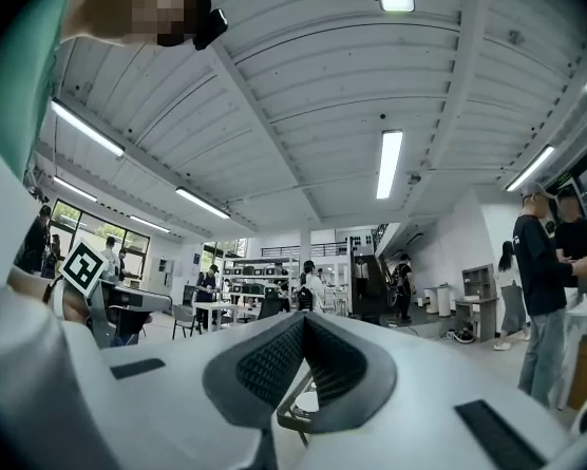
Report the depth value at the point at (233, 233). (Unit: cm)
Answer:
~505.1 cm.
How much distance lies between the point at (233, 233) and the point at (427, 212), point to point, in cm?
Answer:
~551.3 cm.
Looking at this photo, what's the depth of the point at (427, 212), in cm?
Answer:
~310.7 cm.
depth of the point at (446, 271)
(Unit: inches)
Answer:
~121.0 in.
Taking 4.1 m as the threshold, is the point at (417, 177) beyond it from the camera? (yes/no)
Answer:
No.
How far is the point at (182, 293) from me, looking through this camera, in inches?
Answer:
~207.6 in.
